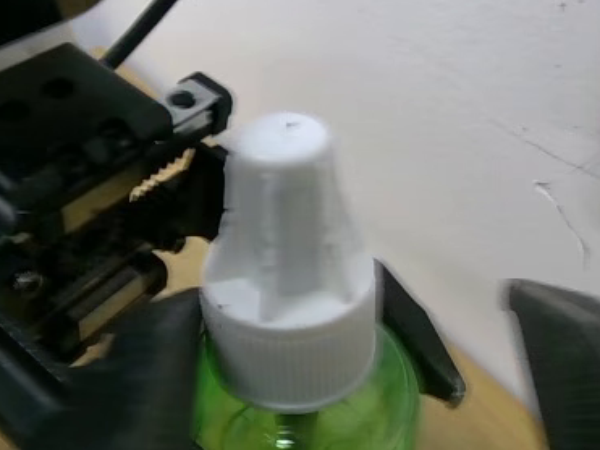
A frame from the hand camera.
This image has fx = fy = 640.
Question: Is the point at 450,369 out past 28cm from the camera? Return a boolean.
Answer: False

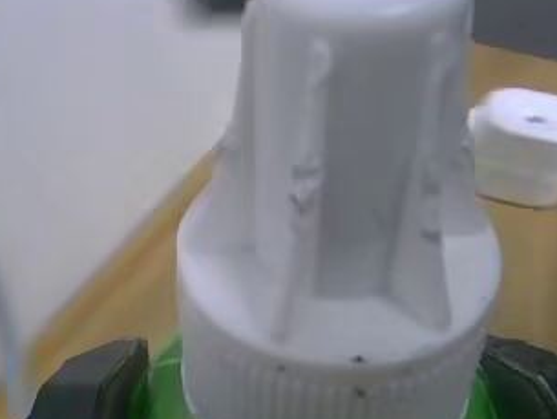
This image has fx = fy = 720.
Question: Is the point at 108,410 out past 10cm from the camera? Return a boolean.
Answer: False

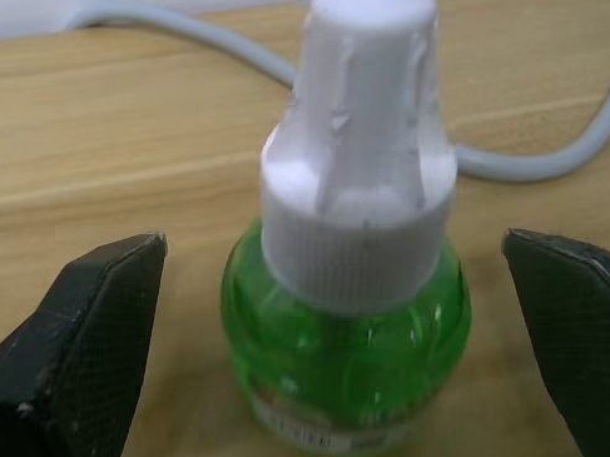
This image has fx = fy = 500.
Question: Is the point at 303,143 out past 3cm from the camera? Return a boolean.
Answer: True

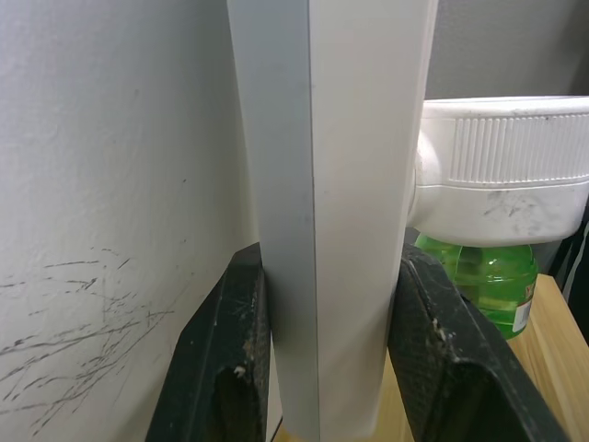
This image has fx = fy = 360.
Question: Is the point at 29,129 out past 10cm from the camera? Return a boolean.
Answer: False

